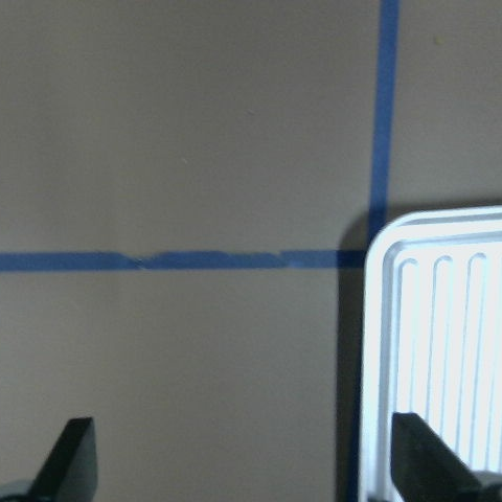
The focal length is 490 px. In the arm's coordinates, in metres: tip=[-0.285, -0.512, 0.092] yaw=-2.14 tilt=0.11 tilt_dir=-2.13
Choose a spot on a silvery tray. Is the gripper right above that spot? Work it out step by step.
Silvery tray: pixel (453, 346)
Going straight down, the gripper lands at: (205, 336)
Gap right in the picture ≈ 0.143 m
Gap up in the picture ≈ -0.013 m
Picture right, in the arm's axes = (cos(yaw), sin(yaw)) = (cos(-2.14), sin(-2.14)) = (-0.539, -0.842)
Picture up, in the arm's axes = (-sin(yaw), cos(yaw)) = (0.842, -0.539)
Move = gap right × picture right + gap up × picture up = 0.143 × (-0.539, -0.842) + (-0.013) × (0.842, -0.539) = (-0.088, -0.113) m
Target = tip + move = (-0.285, -0.512) + (-0.088, -0.113) = (-0.373, -0.625) m
Length of the move = √((-0.088)² + (-0.113)²) = 0.143 m
Lined up (within 0.02 m)? 0.143 ≥ 0.02, so no
